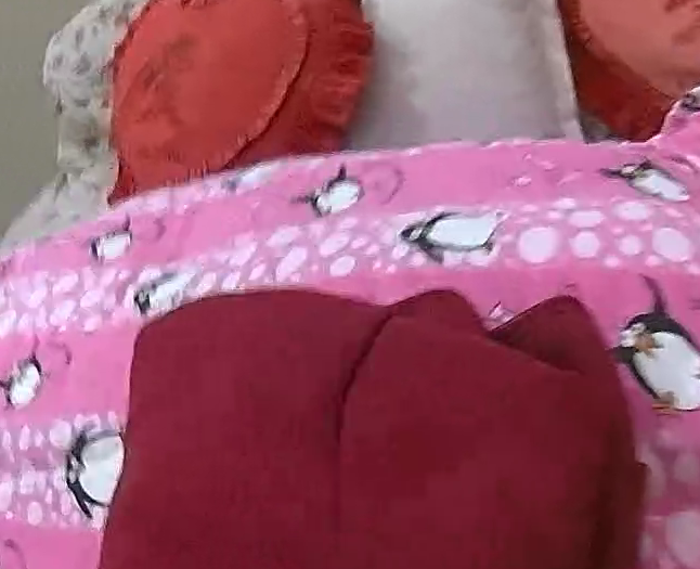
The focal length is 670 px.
1. Using depth, how far is the point at (148, 435) from the point at (164, 527)? Write numbers in words.
four centimetres
2. Tell me which of the point at (205, 175) and the point at (164, 527) sits nearer to the lens.
the point at (164, 527)
3. Give me the depth of the point at (143, 221). Write numbers in words.
fifty-one centimetres
4. Please report the distance between the lens and the point at (536, 25). Write numbers in words.
seventy-one centimetres
5. How far off is the point at (544, 59) from whoever took this picture? Write numbers in words.
seventy-one centimetres
6. The point at (453, 341) is how far from the point at (544, 59)? Write numbers in words.
sixty centimetres
7. If I'm looking through this camera, how far away is the point at (148, 435)? Write numbers in words.
twenty-four centimetres
